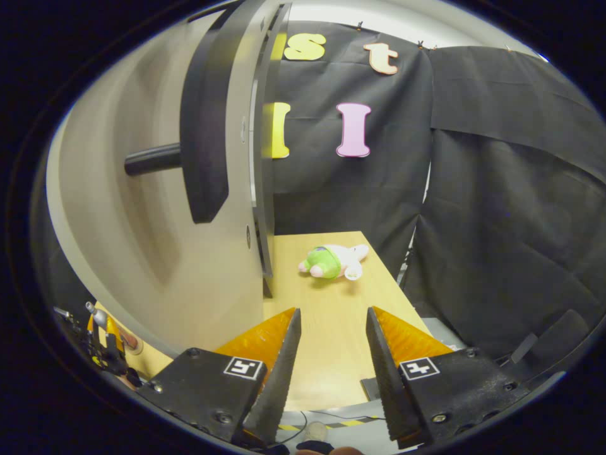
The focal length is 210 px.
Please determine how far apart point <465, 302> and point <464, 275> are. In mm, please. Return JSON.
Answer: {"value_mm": 161}
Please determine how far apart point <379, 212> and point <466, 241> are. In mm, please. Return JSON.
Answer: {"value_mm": 565}
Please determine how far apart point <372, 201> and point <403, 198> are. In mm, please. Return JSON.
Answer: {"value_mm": 179}
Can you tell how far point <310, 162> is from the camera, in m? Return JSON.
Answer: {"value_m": 0.977}
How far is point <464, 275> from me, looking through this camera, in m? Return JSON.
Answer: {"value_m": 0.629}
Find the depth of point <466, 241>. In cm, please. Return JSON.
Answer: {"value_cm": 61.0}
